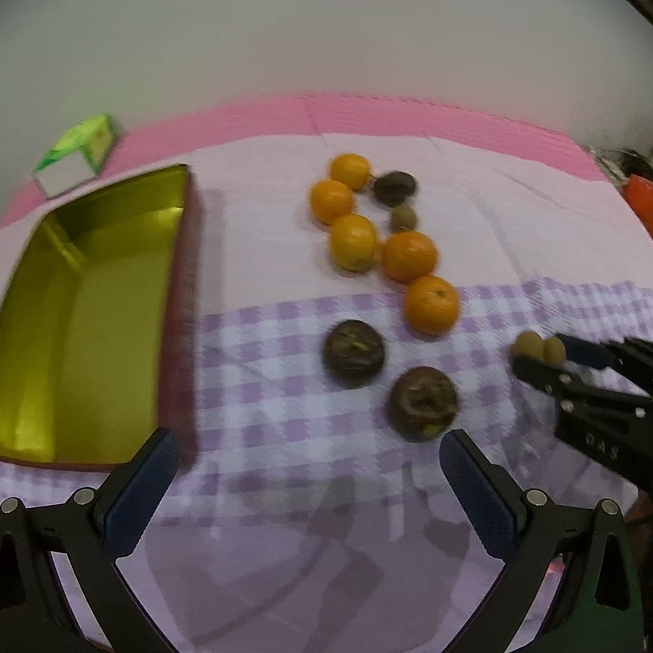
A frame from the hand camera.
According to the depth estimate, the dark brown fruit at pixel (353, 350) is seven inches from the camera.
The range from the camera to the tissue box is eleven inches.
